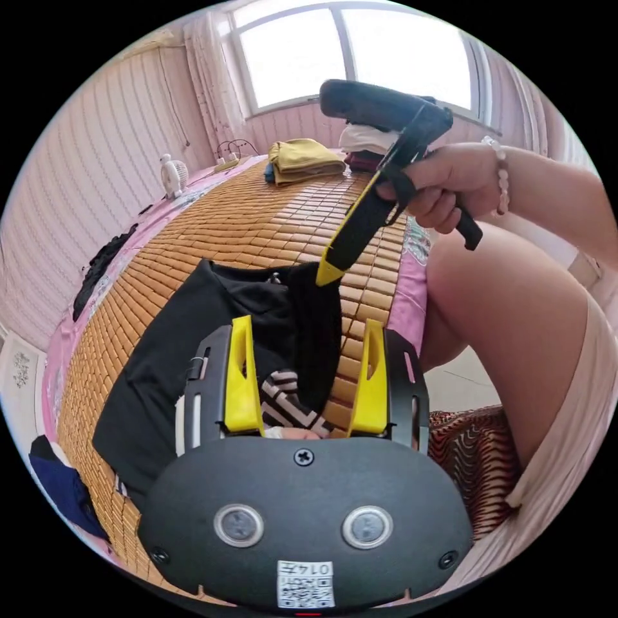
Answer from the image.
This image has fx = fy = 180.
Say the depth of the spot at pixel <281, 198>. Report lengths in centimeters. 53.2cm
Say the depth of the spot at pixel <387, 412>. Report lengths in centimeters. 6.5cm
Say the depth of the spot at pixel <298, 360>. Report lengths in centimeters. 21.8cm
Say the depth of the spot at pixel <367, 311>. Report lengths in centimeters. 26.3cm
